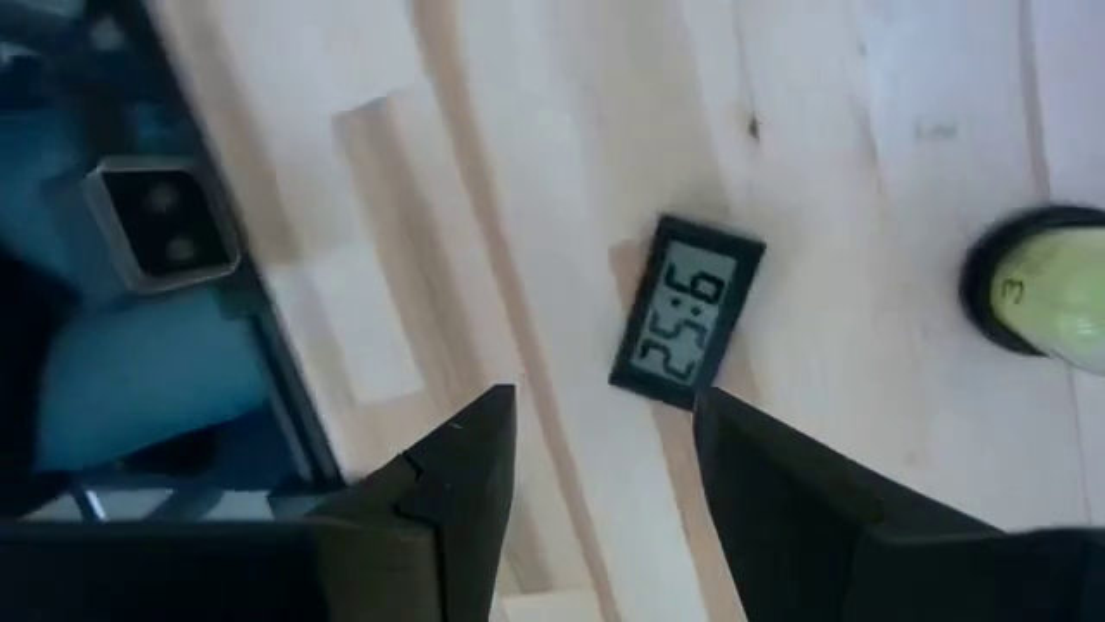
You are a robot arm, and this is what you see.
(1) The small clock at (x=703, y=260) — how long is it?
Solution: 0.060 metres
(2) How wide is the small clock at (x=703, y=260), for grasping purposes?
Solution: 0.033 metres
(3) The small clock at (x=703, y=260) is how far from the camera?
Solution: 0.180 metres
